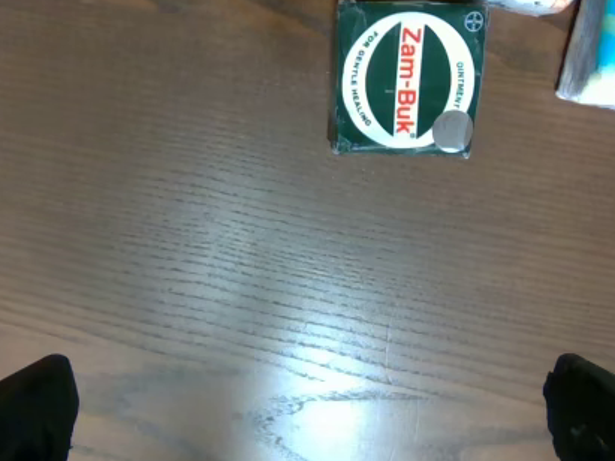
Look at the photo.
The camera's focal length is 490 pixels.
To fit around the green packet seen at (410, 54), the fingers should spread 59 millimeters.
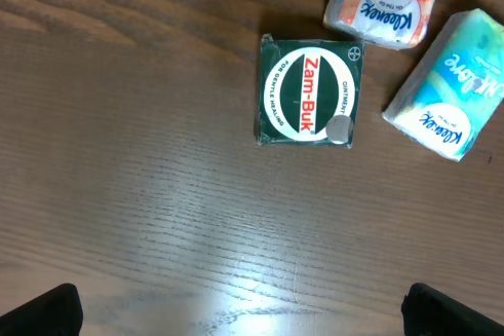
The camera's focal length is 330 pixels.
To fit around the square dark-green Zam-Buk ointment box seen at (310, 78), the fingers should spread 61 millimeters.
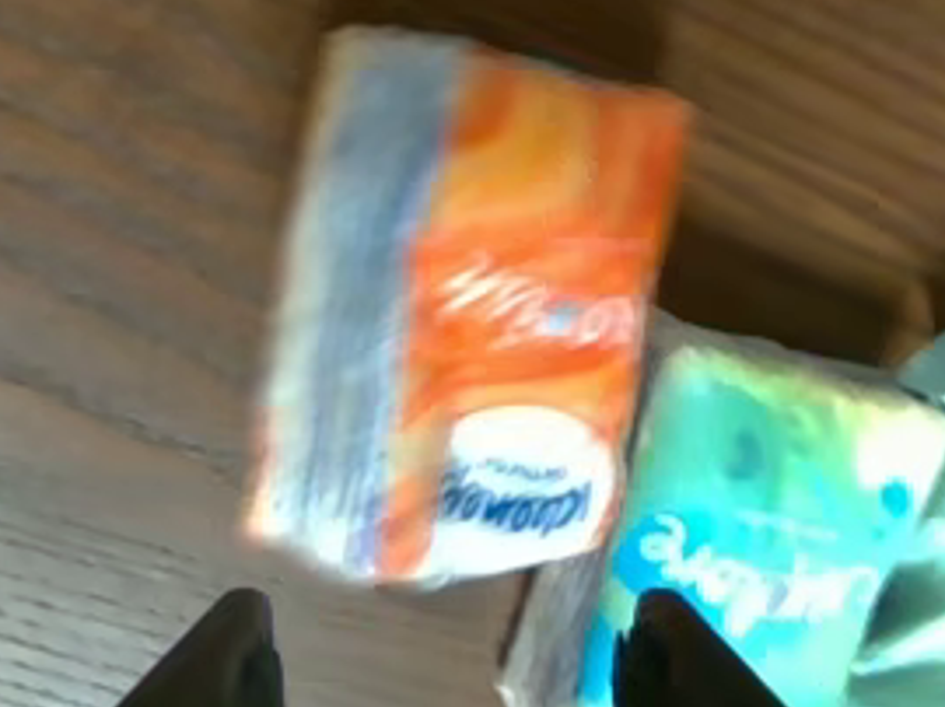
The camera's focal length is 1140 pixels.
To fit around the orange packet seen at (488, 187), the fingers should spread 52 millimeters.
